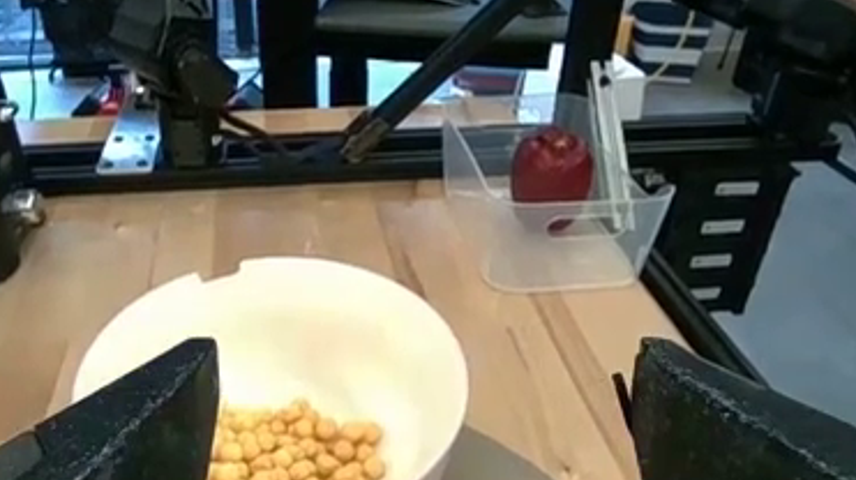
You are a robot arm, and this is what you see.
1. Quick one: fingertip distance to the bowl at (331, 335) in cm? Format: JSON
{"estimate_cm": 32.0}
